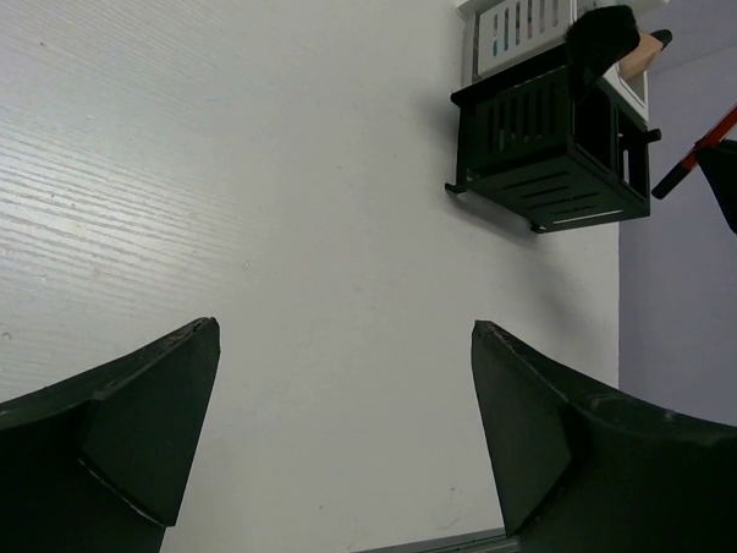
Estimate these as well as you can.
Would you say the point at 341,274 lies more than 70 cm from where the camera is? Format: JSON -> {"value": false}
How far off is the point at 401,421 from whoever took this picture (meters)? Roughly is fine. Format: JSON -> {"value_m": 0.42}
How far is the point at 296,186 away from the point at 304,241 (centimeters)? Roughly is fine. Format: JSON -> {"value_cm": 4}
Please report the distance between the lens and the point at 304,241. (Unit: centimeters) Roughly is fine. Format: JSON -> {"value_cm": 37}
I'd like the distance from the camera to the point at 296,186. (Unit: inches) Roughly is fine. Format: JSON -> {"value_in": 15}
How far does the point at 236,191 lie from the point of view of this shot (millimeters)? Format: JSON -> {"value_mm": 336}
